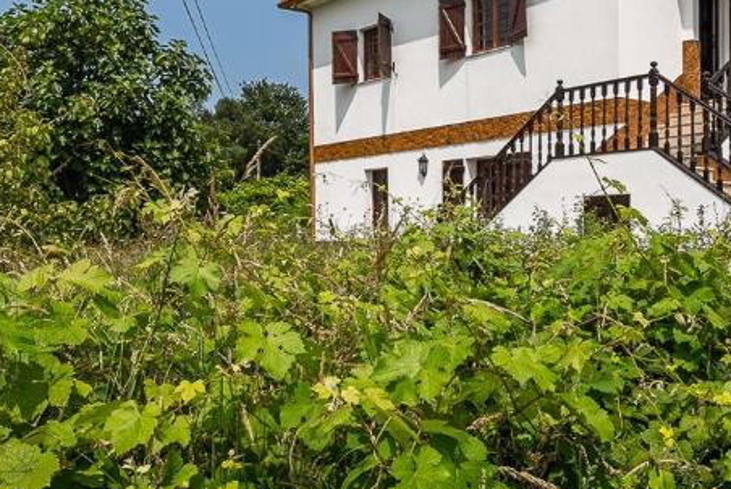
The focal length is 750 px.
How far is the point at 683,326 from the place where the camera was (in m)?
2.22

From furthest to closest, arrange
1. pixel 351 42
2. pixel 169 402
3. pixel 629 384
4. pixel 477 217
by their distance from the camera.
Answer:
pixel 351 42
pixel 477 217
pixel 629 384
pixel 169 402

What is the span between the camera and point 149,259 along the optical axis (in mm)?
1858

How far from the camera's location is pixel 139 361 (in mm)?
1615

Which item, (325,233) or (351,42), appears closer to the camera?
(325,233)

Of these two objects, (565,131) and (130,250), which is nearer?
(130,250)

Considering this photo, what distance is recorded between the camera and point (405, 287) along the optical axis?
84.0 inches

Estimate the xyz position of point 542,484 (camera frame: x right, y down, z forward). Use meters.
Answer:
(0.34, 0.46, 1.43)

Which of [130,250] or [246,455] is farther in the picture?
[130,250]

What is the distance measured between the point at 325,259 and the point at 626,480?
1288 millimetres

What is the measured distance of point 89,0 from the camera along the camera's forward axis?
10.8 m

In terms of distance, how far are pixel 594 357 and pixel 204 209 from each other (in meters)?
1.32

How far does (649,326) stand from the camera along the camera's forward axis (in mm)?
2205

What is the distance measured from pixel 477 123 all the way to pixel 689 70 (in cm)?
378

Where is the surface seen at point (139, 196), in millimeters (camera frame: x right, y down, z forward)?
(-642, -143, 2262)

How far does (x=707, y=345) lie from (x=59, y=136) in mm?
9347

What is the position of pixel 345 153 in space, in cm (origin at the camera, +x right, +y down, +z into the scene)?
(-39, -204, 1667)

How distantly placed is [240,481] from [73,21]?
34.6ft

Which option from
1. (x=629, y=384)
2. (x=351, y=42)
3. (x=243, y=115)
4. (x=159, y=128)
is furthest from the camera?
(x=243, y=115)

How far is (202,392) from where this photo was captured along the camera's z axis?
4.88 ft

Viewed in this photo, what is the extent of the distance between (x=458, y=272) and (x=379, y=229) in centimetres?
34

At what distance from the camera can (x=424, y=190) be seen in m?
14.6

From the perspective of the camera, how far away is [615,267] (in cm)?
249
